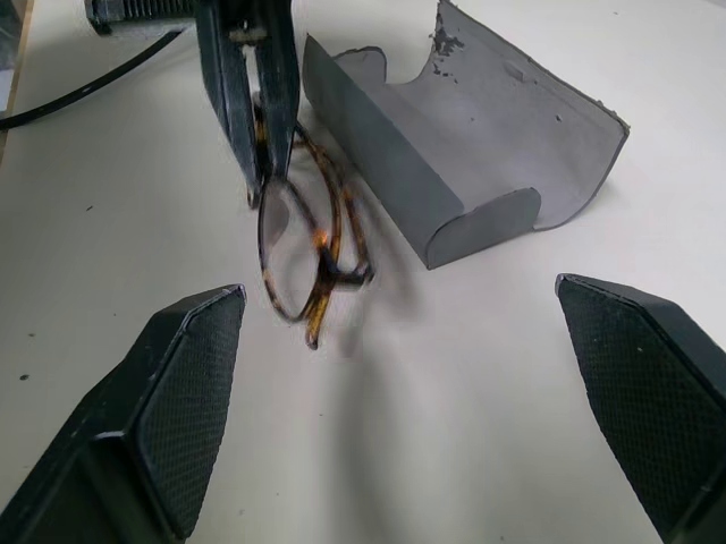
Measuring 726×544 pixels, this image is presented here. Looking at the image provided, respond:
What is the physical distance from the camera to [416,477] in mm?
132

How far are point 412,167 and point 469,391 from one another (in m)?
0.090

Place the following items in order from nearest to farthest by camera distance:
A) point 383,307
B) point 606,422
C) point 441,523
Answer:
point 606,422 < point 441,523 < point 383,307

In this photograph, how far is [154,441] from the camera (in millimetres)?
60

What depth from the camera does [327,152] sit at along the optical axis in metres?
0.233

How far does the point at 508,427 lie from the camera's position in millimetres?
141

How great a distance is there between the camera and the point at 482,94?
25.1cm

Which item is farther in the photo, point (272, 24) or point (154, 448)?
point (272, 24)

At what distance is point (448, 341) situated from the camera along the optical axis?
0.164 m

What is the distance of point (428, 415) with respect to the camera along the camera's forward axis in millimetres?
145

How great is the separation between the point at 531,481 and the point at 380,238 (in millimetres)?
109

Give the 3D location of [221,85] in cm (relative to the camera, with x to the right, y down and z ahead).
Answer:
(-4.4, -6.0, 14.4)

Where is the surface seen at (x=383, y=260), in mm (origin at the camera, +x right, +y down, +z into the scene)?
(11, -5, 189)

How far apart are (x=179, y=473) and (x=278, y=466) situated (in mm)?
73

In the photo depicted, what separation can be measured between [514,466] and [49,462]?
0.394ft

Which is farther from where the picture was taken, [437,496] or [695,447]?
[437,496]

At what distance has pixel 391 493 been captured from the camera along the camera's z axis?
12.9cm

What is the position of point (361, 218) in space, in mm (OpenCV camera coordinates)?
(2, -24, 203)

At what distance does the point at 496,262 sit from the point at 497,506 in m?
0.097

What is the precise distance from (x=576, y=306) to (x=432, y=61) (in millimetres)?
229

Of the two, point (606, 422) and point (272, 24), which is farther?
point (272, 24)

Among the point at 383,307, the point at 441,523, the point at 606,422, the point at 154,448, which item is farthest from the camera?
the point at 383,307

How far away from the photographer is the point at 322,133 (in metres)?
0.242
